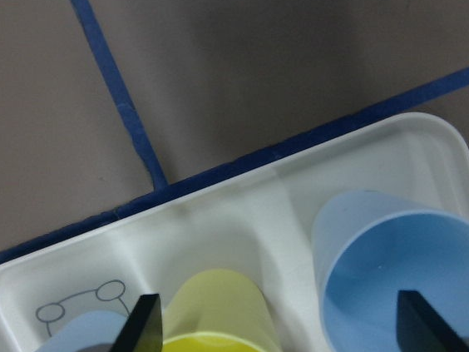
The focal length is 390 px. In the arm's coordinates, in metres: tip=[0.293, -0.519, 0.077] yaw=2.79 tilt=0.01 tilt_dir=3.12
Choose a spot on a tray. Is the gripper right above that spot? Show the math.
Tray: at (247, 223)
Spot straight below the gripper: (267, 243)
Offset right in the image ~ -0.012 m
Offset up in the image ~ 0.013 m
Image right, in the arm's axes = (cos(yaw), sin(yaw)) = (cos(2.79), sin(2.79)) = (-0.939, 0.344)
Image up, in the arm's axes = (-sin(yaw), cos(yaw)) = (-0.344, -0.939)
Move = offset right * image right + offset up * image up = -0.012 * (-0.939, 0.344) + 0.013 * (-0.344, -0.939) = (0.007, -0.016) m
Target = tip + move = (0.293, -0.519) + (0.007, -0.016) = (0.300, -0.535) m
Length of the move = sqrt(0.007**2 + (-0.016)**2) = 0.017 m
Lined up (within 0.02 m)? 0.017 < 0.02, so yes
